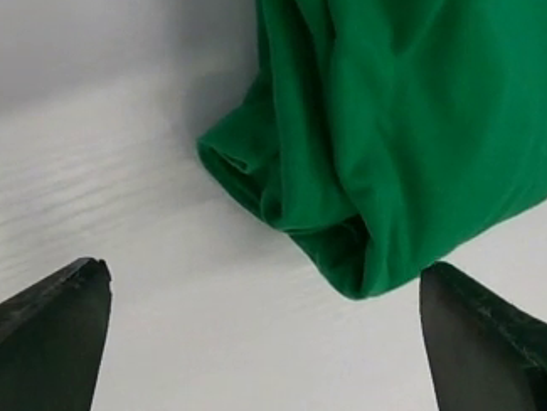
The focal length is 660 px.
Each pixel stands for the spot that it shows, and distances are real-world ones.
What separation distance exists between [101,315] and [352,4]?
97 millimetres

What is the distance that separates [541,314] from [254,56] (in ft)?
0.673

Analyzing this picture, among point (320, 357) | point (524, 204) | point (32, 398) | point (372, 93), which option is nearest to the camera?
point (32, 398)

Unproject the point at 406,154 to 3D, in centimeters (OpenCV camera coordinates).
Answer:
(4.1, -1.6, 19.9)

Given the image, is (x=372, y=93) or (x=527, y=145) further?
(x=527, y=145)

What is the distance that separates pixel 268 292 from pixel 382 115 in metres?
0.094

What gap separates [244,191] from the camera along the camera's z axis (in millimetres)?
220

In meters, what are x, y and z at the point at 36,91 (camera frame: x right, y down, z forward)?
(-0.070, -0.034, 0.196)

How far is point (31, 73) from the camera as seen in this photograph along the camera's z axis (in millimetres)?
193

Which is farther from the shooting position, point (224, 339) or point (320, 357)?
point (320, 357)

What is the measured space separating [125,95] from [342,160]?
0.072m

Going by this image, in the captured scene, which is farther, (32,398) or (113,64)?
(113,64)

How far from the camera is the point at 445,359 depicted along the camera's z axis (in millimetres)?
126

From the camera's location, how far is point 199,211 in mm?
232

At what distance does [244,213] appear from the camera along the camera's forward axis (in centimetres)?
23.9

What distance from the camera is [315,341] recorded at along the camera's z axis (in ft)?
0.903

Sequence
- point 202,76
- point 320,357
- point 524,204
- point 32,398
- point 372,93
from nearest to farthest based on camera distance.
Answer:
point 32,398, point 372,93, point 202,76, point 524,204, point 320,357

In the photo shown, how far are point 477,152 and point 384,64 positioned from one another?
46 millimetres

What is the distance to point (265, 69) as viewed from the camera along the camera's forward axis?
21.6 cm

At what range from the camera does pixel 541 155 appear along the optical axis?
0.770 ft

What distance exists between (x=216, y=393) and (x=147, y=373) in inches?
1.26

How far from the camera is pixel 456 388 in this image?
0.117 metres

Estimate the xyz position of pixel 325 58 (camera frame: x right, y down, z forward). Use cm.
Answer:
(1.4, -3.9, 17.4)
